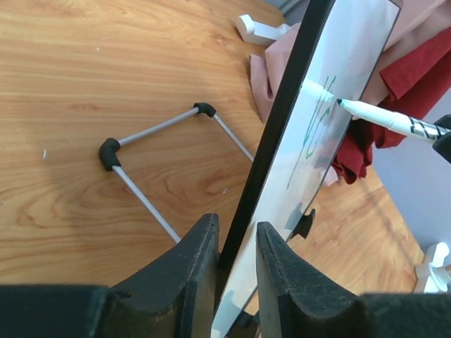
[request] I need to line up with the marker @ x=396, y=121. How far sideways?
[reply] My estimate is 8.2 cm right.
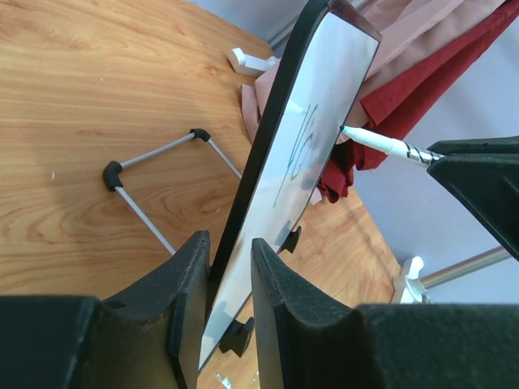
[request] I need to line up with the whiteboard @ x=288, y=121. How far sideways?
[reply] My estimate is 2.1 cm right.
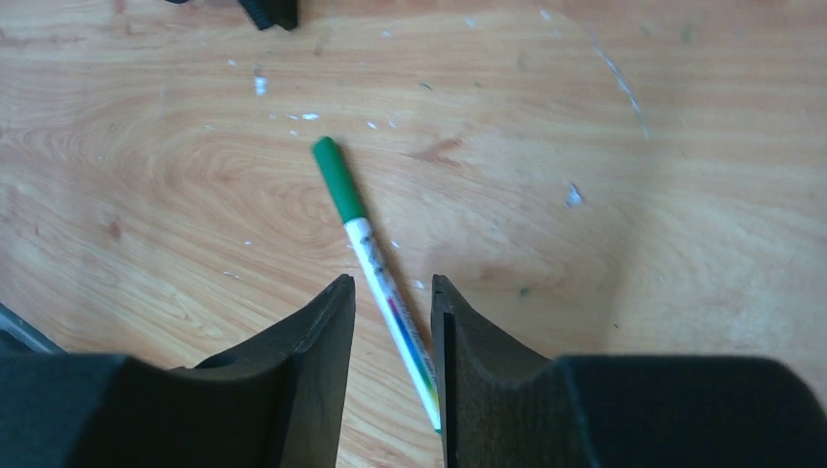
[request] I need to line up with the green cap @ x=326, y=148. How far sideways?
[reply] My estimate is 3.3 cm left.
